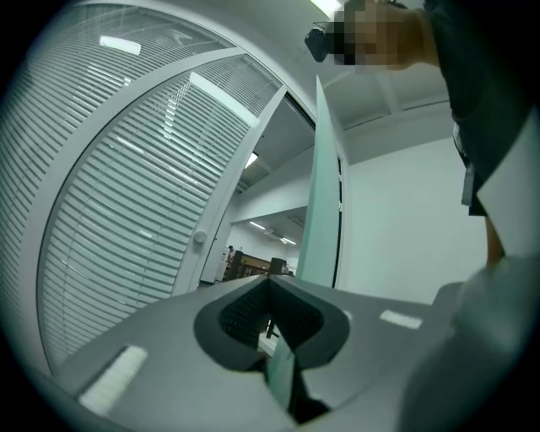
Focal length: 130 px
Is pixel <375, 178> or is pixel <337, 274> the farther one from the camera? Pixel <375, 178>.
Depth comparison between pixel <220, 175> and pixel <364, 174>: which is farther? Pixel <364, 174>.
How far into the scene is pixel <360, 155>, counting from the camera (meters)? About 1.154 m.
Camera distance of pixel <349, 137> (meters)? About 1.364 m.
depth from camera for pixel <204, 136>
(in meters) About 0.344 m.
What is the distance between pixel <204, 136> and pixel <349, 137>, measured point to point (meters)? About 1.787 m.
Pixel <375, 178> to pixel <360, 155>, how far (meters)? About 0.373 m.
